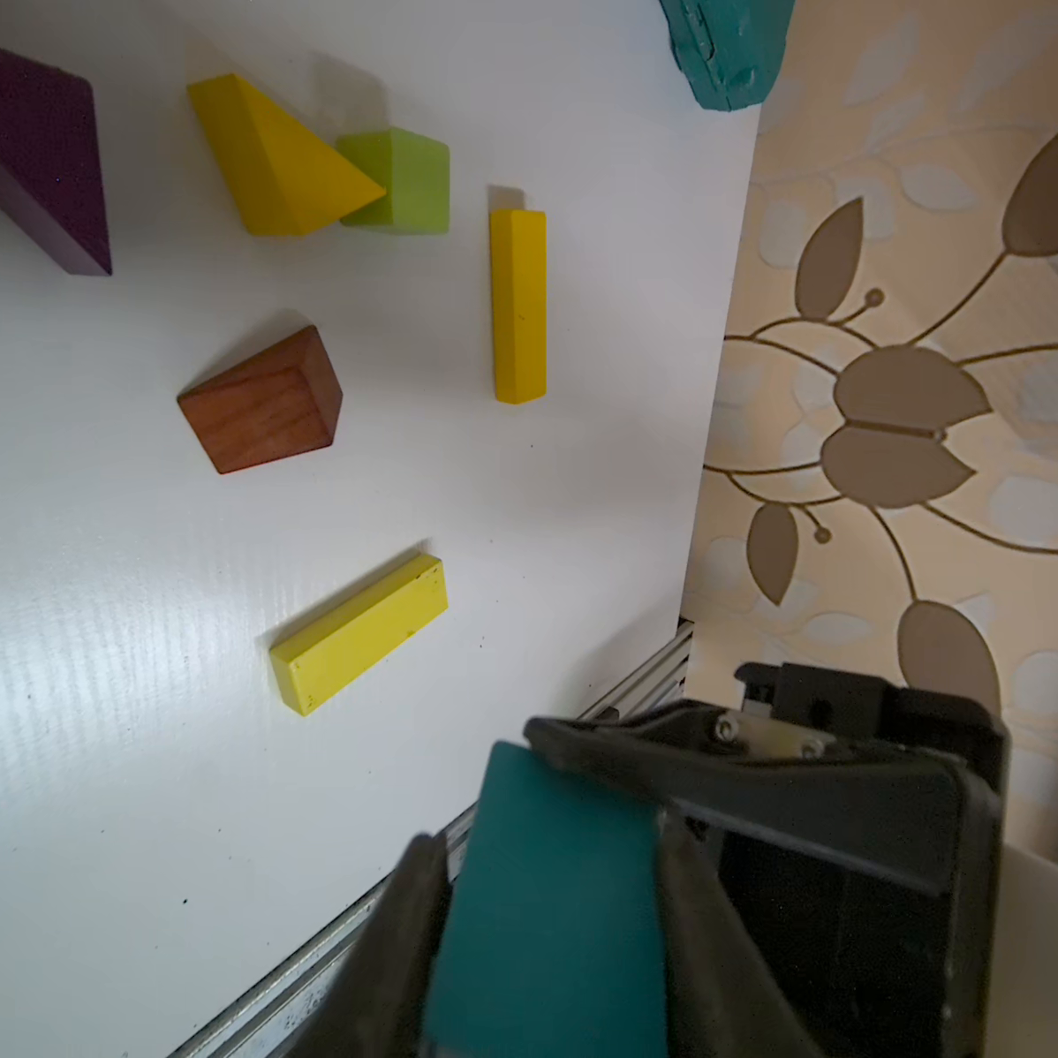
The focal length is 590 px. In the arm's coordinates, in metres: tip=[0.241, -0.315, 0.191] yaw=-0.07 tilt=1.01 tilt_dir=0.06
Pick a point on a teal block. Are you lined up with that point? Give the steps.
Teal block: at (548, 963)
Where the gripper would land if it went straight down: (72, 589)
Gap right in the picture ≈ -0.014 m, ignoring height (the point only appears right of the landing spot because of the viewpoint)
Gap up in the picture ≈ 0.001 m
Picture right, in the arm's axes = (cos(yaw), sin(yaw)) = (cos(-0.07), sin(-0.07)) = (0.998, -0.070)
Picture up, in the arm's axes = (-sin(yaw), cos(yaw)) = (0.070, 0.998)
Move = gap right · picture right + gap up · picture up = -0.014 · (0.998, -0.070) + 0.001 · (0.070, 0.998) = (-0.014, 0.002) m
Goal = tip + move = (0.241, -0.315) + (-0.014, 0.002) = (0.227, -0.313) m
Length of the move = √((-0.014)² + 0.002²) = 0.014 m
Lined up (within 0.02 m)? 0.014 < 0.02, so yes
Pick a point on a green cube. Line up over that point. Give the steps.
Green cube: at (407, 162)
Where the gripper would land if it went straight down: (72, 589)
Gap right in the picture ≈ 0.118 m
Gap up in the picture ≈ 0.121 m
Picture right, in the arm's axes = (cos(yaw), sin(yaw)) = (cos(-0.07), sin(-0.07)) = (0.998, -0.070)
Picture up, in the arm's axes = (-sin(yaw), cos(yaw)) = (0.070, 0.998)
Move = gap right · picture right + gap up · picture up = 0.118 · (0.998, -0.070) + 0.121 · (0.070, 0.998) = (0.126, 0.112) m
Goal = tip + move = (0.241, -0.315) + (0.126, 0.112) = (0.367, -0.203) m
Length of the move = √(0.126² + 0.112²) = 0.169 m
Lined up to begin with (within 0.02 m)? 0.169 ≥ 0.02, so no
